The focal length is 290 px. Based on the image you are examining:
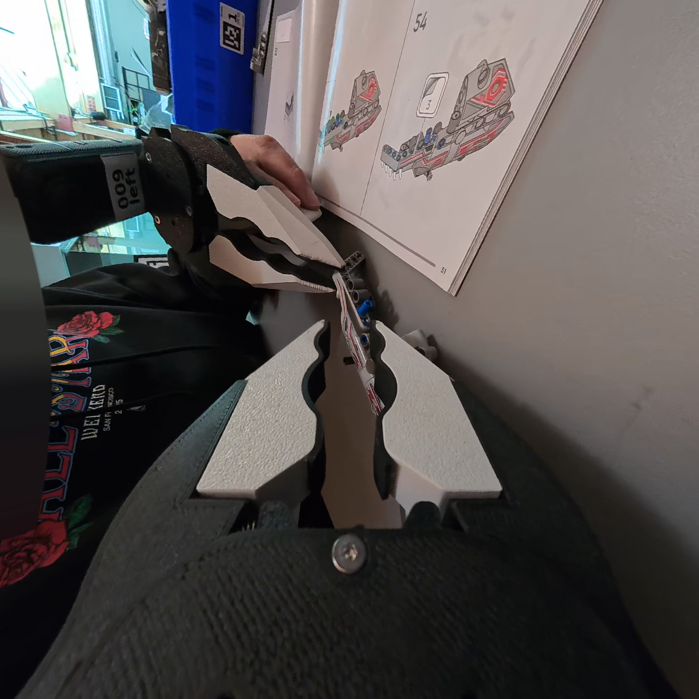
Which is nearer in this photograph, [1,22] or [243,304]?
[243,304]

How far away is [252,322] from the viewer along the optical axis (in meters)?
0.53

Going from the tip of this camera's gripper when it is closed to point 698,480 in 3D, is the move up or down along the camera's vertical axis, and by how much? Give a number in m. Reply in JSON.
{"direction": "down", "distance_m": 0.047}

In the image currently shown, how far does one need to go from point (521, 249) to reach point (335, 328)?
15.6 cm

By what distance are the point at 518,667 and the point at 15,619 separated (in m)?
0.30

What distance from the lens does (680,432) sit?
7.4cm

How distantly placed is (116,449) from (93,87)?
21.772ft

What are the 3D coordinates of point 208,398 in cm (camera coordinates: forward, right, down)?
(30.7, -14.7, 5.1)

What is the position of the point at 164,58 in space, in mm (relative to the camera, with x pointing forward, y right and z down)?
(1141, -721, -1132)

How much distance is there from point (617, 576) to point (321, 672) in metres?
0.10

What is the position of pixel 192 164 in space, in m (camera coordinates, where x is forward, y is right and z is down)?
(0.185, -0.099, -0.117)

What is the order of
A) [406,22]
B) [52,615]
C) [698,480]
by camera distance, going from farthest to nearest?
[52,615] → [406,22] → [698,480]

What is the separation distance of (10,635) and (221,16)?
24.89 inches

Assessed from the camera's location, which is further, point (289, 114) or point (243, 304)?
point (243, 304)

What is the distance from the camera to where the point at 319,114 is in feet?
0.75

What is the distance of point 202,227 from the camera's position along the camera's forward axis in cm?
20.8

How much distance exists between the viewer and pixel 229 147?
172 mm

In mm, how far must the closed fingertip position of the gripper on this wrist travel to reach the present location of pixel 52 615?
269

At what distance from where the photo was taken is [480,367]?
124 mm

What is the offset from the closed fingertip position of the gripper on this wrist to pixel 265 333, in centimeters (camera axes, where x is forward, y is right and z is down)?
(30.3, -13.0, -1.1)

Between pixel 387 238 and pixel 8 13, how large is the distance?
681.7 centimetres

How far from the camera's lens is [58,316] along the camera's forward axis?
1.021 ft

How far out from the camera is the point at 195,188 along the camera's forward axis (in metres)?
0.19

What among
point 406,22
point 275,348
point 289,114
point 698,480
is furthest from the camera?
point 275,348

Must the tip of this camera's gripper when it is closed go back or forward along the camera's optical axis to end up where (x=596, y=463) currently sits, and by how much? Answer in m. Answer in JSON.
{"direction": "back", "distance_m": 0.062}

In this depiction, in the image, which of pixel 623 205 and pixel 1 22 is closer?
pixel 623 205

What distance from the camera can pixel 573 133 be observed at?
9.1 cm
